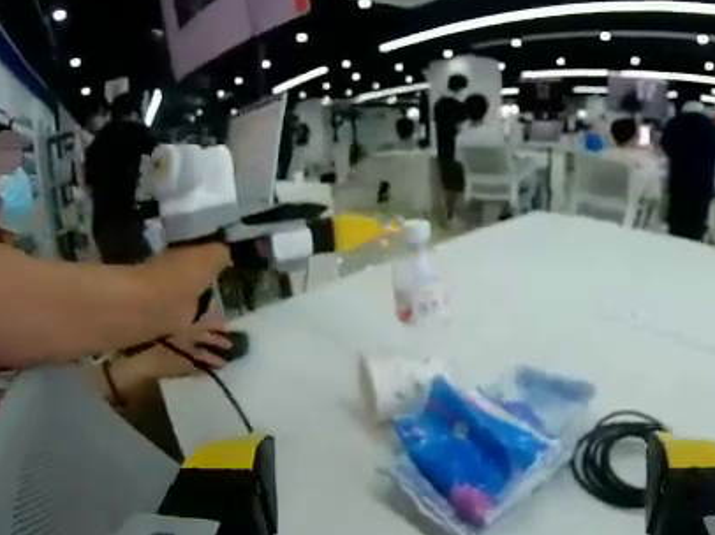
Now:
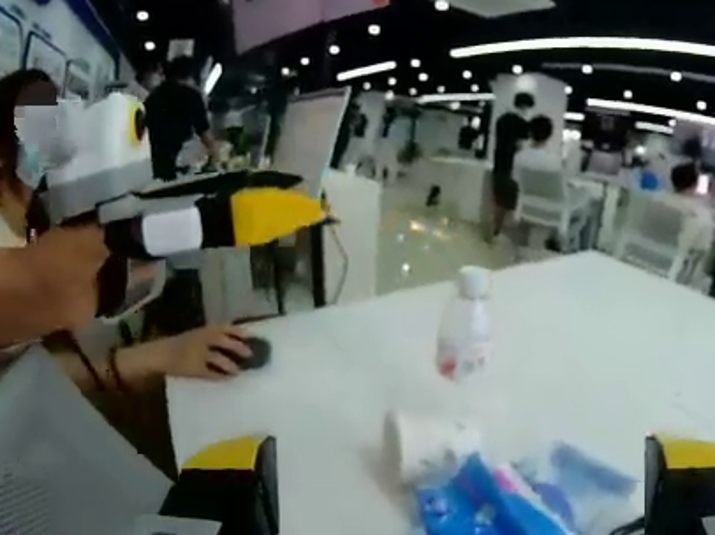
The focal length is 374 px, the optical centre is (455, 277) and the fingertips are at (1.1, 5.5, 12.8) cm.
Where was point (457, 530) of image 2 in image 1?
[435, 449]
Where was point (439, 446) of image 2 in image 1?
[408, 378]
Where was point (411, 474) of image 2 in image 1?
[386, 408]
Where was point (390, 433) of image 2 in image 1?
[364, 379]
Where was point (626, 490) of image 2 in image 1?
[585, 396]
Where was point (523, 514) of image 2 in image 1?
[492, 421]
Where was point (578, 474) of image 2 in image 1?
[542, 389]
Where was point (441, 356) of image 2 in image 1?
[399, 306]
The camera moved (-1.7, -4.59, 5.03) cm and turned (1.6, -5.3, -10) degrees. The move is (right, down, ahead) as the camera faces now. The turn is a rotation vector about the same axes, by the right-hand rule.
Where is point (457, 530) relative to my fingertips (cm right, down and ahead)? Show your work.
In image 1: (435, 449)
Lens distortion: too large to triangulate
Depth ≈ 24.3 cm
Right of the camera ≈ 0.1 cm
Down from the camera ≈ 19.7 cm
From the fingertips = (right, down, depth) - fingertips = (0.1, 19.7, 24.3) - (1.1, 5.5, 12.8) = (-1.0, 14.2, 11.5) cm
Between the fingers? no
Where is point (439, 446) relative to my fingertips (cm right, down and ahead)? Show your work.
In image 1: (408, 378)
Lens distortion: too large to triangulate
Depth ≈ 29.7 cm
Right of the camera ≈ -1.3 cm
Down from the camera ≈ 14.5 cm
From the fingertips = (right, down, depth) - fingertips = (-1.3, 14.5, 29.7) - (1.1, 5.5, 12.8) = (-2.4, 9.0, 16.9) cm
Between the fingers? no
